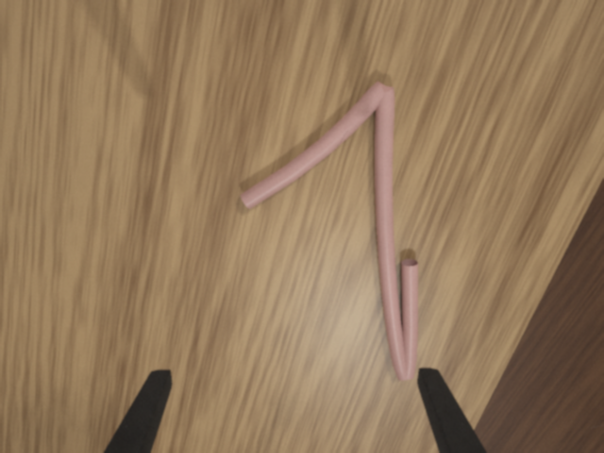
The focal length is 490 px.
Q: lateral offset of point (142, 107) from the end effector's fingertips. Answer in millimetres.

Probably 56 millimetres to the left.

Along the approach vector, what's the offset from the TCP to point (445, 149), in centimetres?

Approximately 8.1 centimetres.

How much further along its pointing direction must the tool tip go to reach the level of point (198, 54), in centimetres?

Point (198, 54) is 8.2 centimetres ahead.

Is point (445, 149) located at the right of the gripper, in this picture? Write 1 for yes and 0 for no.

1

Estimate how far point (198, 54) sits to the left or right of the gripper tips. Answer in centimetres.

Roughly 3.4 centimetres to the left for point (198, 54).

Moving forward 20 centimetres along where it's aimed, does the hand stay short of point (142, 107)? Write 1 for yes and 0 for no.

0

